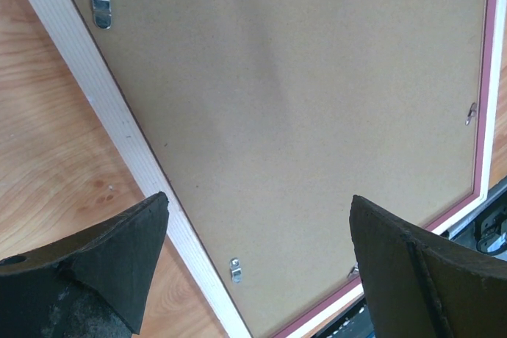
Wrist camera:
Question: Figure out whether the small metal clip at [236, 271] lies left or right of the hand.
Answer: left

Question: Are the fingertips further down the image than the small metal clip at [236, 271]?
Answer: no

